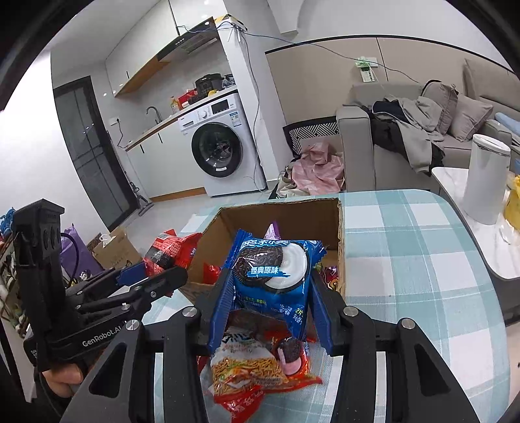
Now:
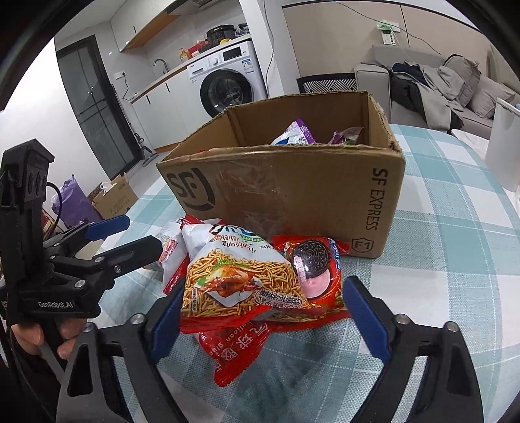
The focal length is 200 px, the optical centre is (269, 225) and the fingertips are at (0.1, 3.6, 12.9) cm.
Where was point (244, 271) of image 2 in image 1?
[245, 369]
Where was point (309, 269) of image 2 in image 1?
[287, 356]
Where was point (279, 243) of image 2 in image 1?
[267, 337]
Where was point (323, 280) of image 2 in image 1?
[297, 363]
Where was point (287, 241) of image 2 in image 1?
[273, 336]
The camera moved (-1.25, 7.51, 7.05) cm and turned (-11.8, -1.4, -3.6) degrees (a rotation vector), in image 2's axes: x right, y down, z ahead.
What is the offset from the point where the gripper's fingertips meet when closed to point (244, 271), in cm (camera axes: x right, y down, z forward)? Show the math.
Same point in image 1: (245, 369)
Lens distortion: too large to triangulate
Depth by eye ≈ 10.4 cm
Right of the camera = (x - centre x) · depth / focal length = (244 - 269) · 10.4 / 200 = -1.3 cm
Down from the camera = (y - centre y) · depth / focal length = (271 - 225) · 10.4 / 200 = 2.4 cm
Offset = (right, down, depth) - fingertips = (-1.3, 2.4, 10.4) - (0.1, 3.6, 12.9) = (-1.4, -1.2, -2.5) cm
If I closed now, would that point be between the fingertips? maybe
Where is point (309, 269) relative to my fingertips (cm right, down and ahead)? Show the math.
Same point in image 1: (287, 356)
Lens distortion: too large to triangulate
Depth by eye ≈ 14.3 cm
Right of the camera ≈ 2.9 cm
Down from the camera ≈ 3.3 cm
Offset = (right, down, depth) - fingertips = (2.9, 3.3, 14.3) - (0.1, 3.6, 12.9) = (2.8, -0.3, 1.4) cm
If I closed now, would that point be between the fingertips? maybe
